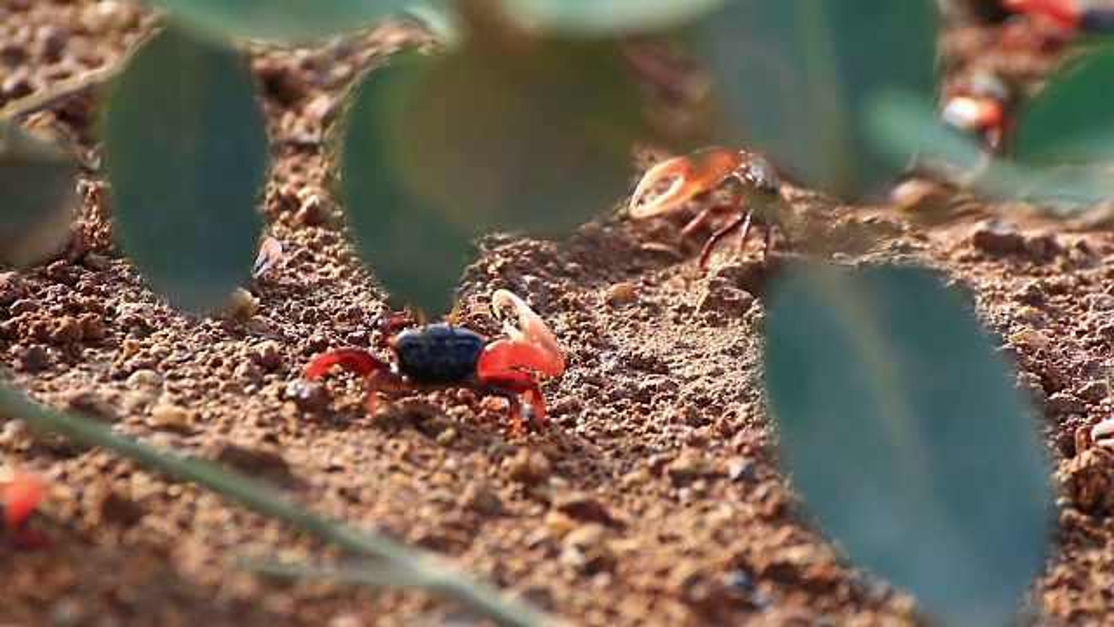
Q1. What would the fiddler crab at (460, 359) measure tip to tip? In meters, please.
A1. about 0.043 meters

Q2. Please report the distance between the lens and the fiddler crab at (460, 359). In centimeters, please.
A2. about 42.0 centimeters

